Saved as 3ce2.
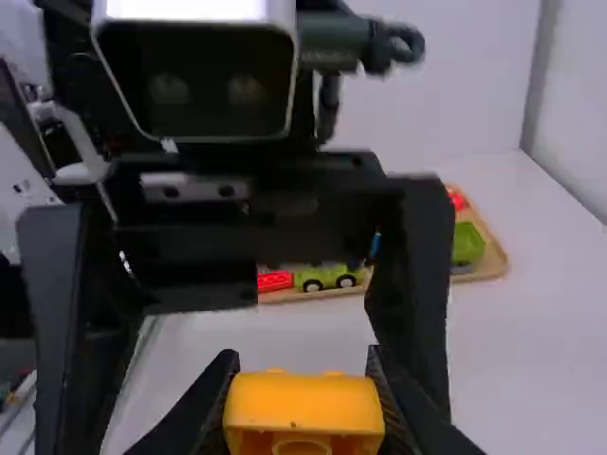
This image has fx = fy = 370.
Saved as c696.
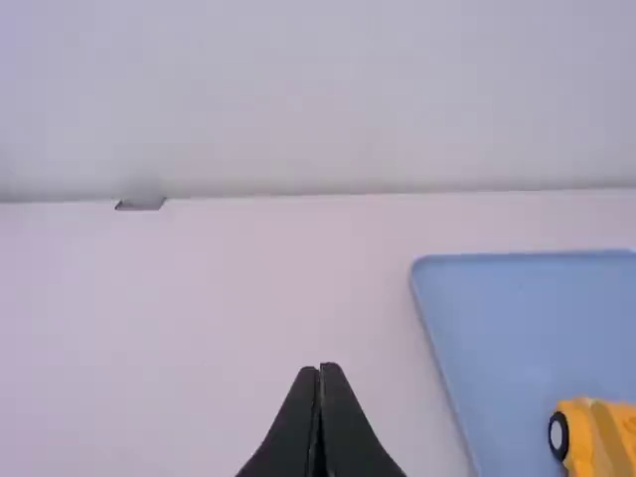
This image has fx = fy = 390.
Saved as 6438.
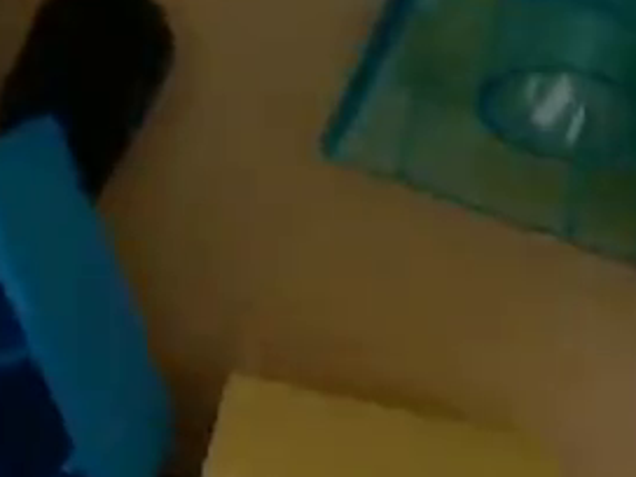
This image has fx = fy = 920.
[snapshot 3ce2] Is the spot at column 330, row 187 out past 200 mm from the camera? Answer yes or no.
no
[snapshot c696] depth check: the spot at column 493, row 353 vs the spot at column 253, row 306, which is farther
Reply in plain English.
The spot at column 253, row 306 is the farther one.
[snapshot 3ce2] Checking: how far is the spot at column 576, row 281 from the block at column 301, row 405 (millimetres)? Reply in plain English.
Just about 541 mm.
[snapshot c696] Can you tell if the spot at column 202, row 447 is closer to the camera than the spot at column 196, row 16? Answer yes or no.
yes
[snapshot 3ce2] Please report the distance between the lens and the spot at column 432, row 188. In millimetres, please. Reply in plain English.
Depth: 129 mm.
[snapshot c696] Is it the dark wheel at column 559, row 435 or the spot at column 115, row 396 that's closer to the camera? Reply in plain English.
the dark wheel at column 559, row 435
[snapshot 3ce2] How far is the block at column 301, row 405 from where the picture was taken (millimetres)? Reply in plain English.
73 mm or so.
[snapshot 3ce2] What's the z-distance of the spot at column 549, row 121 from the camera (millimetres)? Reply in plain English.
It's roughly 727 mm from the lens.
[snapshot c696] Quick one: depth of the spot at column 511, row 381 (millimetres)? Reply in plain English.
I'd say 303 mm.
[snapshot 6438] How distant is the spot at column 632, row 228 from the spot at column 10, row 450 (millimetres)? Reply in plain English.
Somewhere around 57 mm.
